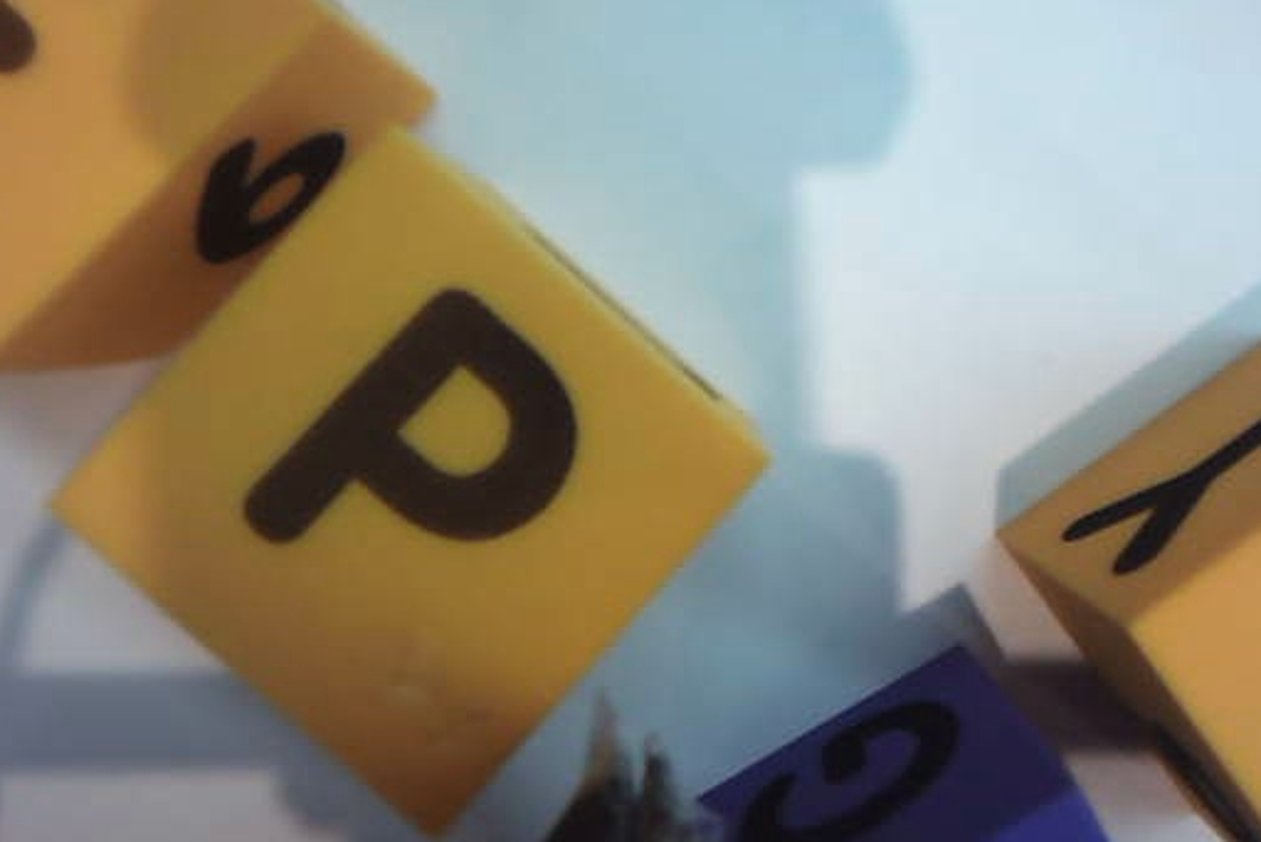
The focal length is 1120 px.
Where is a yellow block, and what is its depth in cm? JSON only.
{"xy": [418, 472], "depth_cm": 10.9}
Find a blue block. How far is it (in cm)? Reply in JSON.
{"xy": [924, 818], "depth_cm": 12.1}
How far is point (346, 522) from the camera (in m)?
0.109
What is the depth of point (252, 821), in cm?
15.8
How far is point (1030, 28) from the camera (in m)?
0.160
